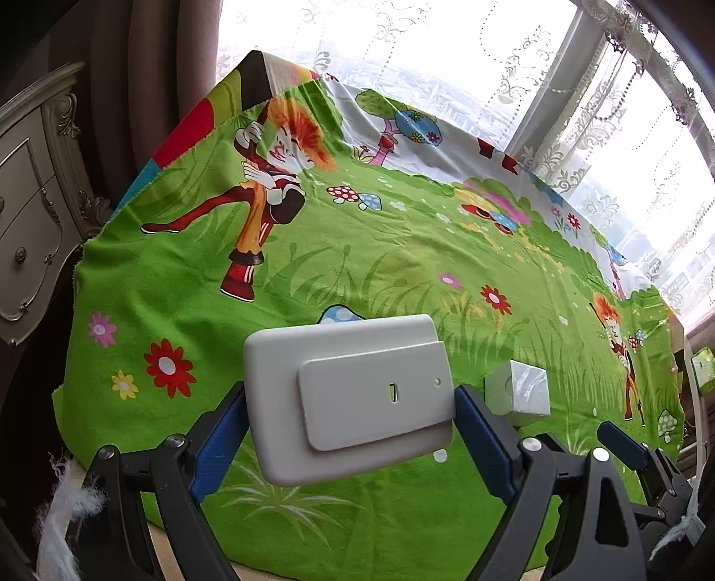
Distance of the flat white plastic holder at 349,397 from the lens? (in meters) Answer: Estimated at 0.096 m.
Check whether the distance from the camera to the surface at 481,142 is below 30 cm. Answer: No.
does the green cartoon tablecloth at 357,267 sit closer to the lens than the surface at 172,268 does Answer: No.
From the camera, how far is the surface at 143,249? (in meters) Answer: 0.137 m or so.
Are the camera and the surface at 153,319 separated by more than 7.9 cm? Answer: Yes.
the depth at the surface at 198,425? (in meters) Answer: That's 0.077 m.
